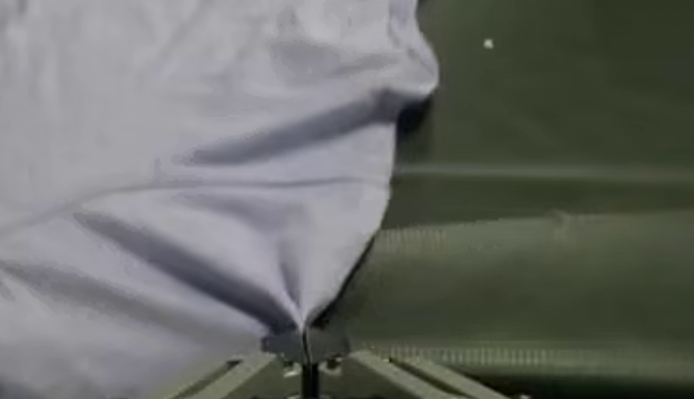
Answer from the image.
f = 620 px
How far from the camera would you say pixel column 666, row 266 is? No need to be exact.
Looks like 28 cm.
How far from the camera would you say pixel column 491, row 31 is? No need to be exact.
Looks like 39 cm.
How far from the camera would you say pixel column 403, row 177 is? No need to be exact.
Looks like 31 cm.
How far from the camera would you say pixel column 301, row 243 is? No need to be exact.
Looks like 26 cm.
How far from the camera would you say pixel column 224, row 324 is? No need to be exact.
Looks like 25 cm.
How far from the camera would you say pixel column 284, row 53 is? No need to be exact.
Looks like 33 cm.
